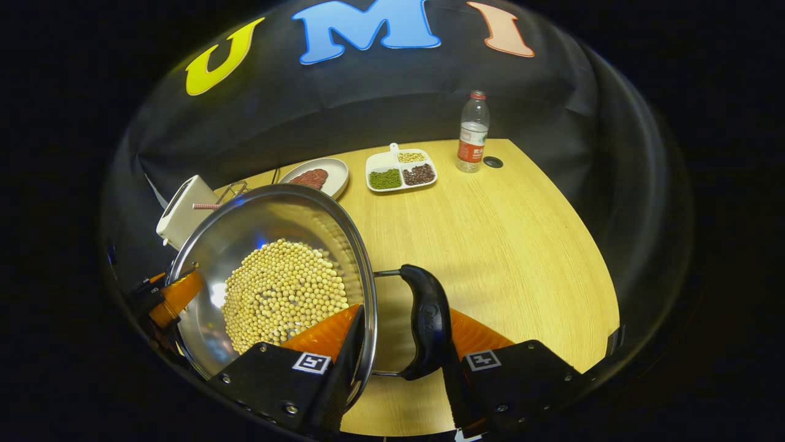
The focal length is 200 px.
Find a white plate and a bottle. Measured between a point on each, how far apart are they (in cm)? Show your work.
White plate: at (382, 161), depth ≈ 45.9 cm
Bottle: at (475, 117), depth ≈ 31.2 cm
Difference in the image plane ≈ 20.1 cm
Depth difference = 45.9 − 31.2 = 14.7 cm
Straight-line distance = √(difference in the image plane² + depth difference²) = √(20.1² + 14.7²) = 24.9 cm
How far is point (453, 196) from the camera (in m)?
0.38
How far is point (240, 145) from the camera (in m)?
0.41
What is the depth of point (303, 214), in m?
0.19
